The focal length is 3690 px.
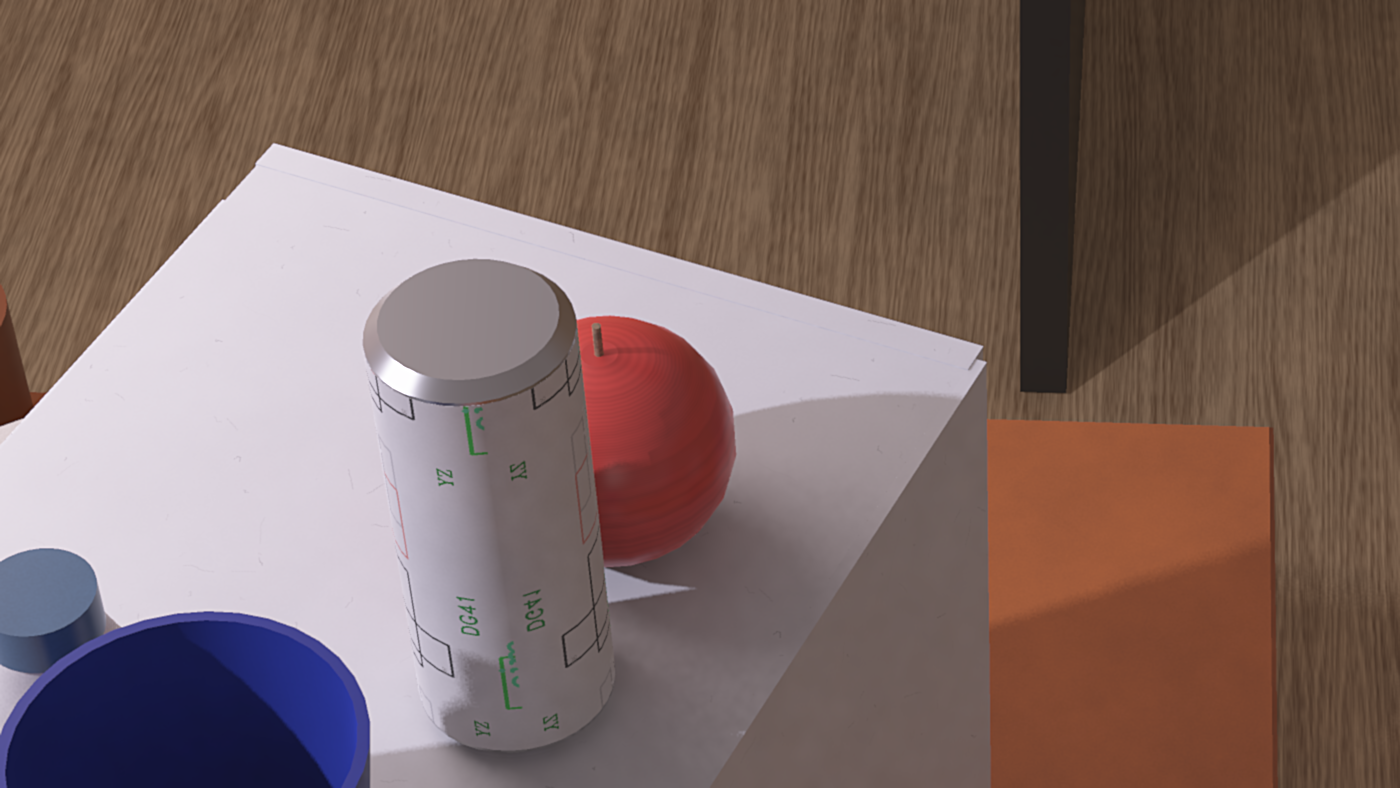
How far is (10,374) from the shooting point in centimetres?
151.4

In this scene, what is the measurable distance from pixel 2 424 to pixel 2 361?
1.15 inches

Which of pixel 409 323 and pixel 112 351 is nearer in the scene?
pixel 409 323

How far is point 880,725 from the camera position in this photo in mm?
1085

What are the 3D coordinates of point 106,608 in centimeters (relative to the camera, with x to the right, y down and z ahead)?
(-16.6, 6.0, 102.9)

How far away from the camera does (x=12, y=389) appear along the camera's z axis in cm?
151.8

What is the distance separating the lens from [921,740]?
1.126 m

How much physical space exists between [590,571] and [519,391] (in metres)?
0.077

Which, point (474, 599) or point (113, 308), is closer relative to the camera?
point (474, 599)

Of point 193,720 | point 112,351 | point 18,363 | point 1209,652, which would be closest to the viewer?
point 193,720

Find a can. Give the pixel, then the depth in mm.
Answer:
(492, 502), 912 mm

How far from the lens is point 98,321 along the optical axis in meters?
2.857

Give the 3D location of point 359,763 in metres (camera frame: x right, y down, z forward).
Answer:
(-0.077, 0.084, 0.835)

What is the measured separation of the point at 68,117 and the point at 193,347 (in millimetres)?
1988

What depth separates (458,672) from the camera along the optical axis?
95.8 cm

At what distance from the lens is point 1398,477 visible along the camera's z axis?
264.6 cm

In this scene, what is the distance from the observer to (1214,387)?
2.727 meters

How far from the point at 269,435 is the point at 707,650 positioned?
15.8cm
